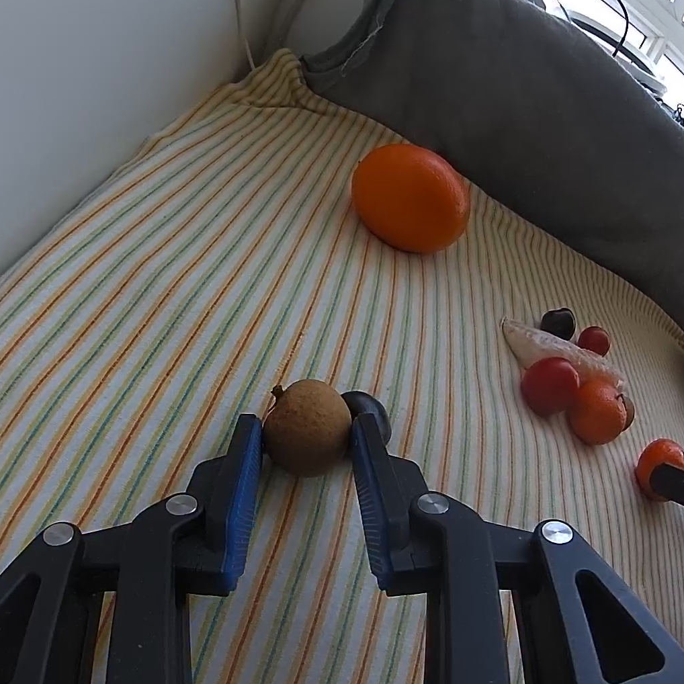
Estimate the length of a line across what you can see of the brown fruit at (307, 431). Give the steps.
Actual span ≈ 2.9 cm
Edge pixels: (307, 379), (307, 476)
Apparent span = 476 − 379 = 97 px
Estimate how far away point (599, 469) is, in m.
0.175
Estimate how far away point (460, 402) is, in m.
0.174
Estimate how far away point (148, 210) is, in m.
0.183
